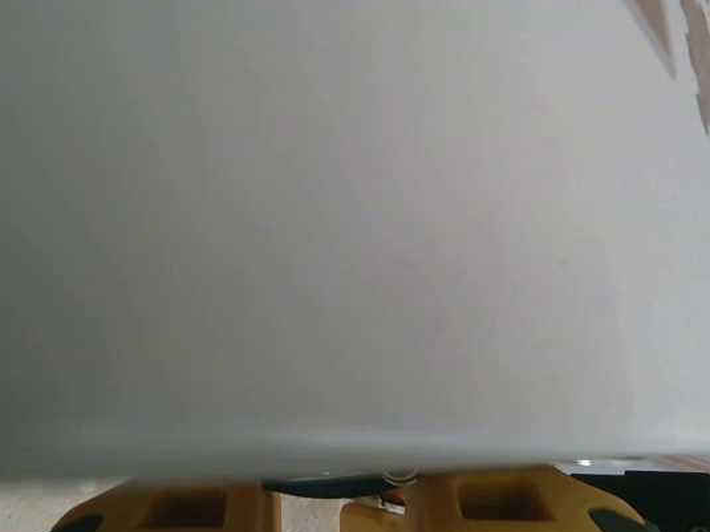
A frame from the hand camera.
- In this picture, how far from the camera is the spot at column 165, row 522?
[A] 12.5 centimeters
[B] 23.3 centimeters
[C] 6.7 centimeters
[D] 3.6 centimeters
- C
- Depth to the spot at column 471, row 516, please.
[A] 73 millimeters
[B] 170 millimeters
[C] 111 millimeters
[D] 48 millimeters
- A
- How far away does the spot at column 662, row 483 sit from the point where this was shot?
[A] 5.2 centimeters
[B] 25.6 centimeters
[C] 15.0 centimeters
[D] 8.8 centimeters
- C
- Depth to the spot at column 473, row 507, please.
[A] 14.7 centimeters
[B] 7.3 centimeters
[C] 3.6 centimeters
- B
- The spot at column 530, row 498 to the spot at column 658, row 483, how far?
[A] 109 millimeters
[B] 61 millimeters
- A
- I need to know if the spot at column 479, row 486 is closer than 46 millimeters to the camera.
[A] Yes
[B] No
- B
